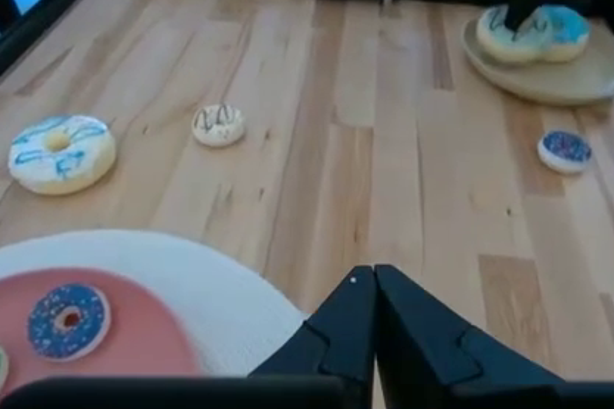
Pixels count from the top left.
> If the picture loses rows of pixels from its top, does the tiny blue donut seen at x=69, y=318 outlast the cream donut seen at x=62, y=150?
Yes.
> Rotate the picture 90 degrees clockwise: which edge, bottom or top, is the cream donut seen at x=62, y=150 now closer to?
Top.
